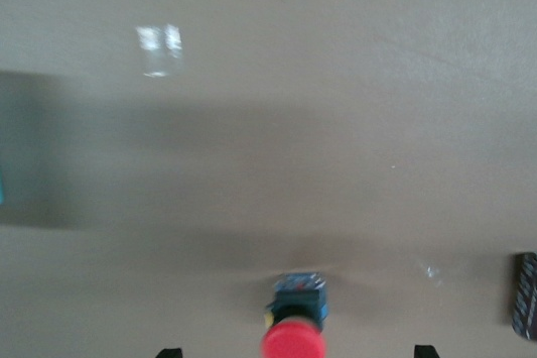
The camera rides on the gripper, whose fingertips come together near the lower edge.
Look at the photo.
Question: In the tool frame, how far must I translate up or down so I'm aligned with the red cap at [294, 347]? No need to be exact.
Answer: Down 3 cm.

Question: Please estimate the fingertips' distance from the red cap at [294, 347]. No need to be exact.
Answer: 7 cm.

